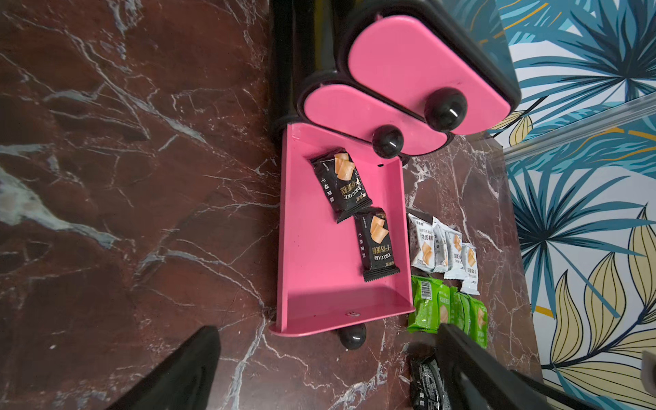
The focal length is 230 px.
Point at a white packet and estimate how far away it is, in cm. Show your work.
Pixel: (420, 229)
Edges: (420, 219), (422, 270)
Size in the image = √((422 − 420)² + (270 − 219)²) = 51 px
Actual size ≈ 7.4 cm
Distance = focal length × actual size ÷ size in the image = 230 × 7.4 ÷ 51 = 33.4 cm
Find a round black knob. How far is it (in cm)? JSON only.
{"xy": [445, 111], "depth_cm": 17.3}
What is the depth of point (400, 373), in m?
0.296
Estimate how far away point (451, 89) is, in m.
0.174
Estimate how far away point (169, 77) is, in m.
0.214
